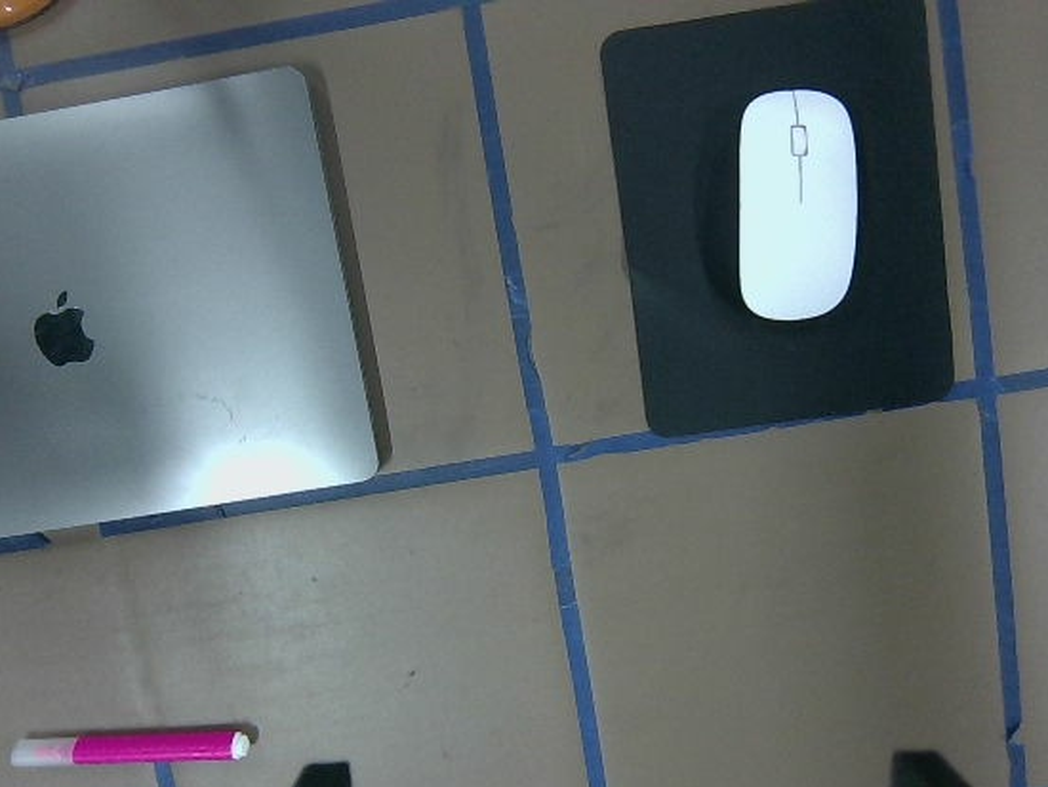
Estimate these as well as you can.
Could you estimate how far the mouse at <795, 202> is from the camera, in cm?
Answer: 44
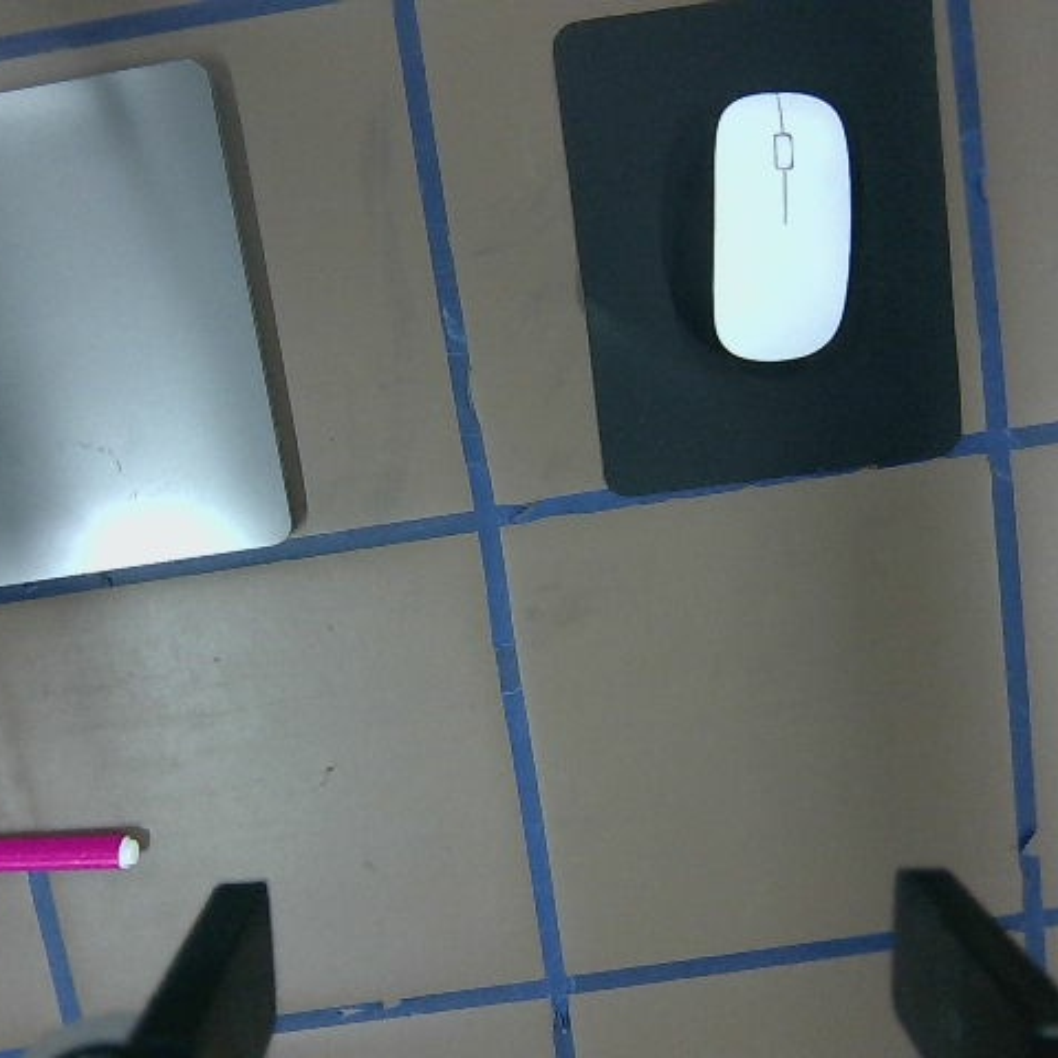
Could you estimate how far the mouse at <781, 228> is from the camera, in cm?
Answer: 43
